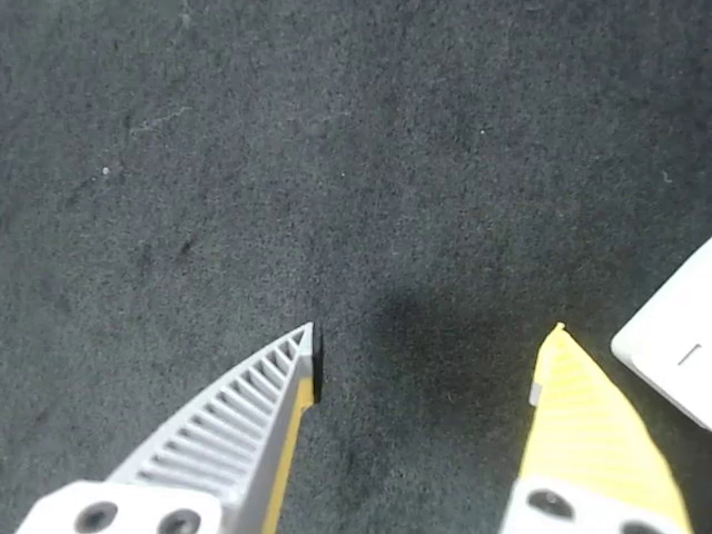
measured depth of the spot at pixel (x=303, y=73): 147 mm
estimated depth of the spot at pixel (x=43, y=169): 163 mm
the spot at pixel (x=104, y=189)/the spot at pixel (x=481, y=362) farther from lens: The spot at pixel (x=104, y=189)
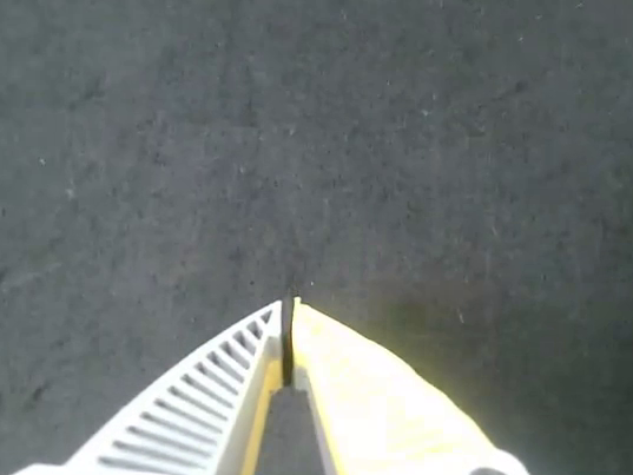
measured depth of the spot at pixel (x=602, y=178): 175 mm
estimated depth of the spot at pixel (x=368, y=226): 177 mm
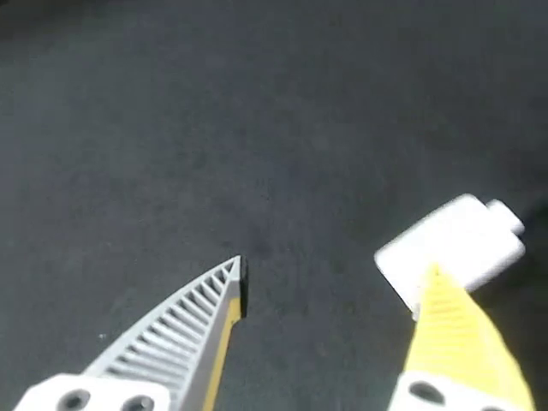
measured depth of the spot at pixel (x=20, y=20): 340 mm
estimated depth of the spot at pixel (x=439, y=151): 179 mm
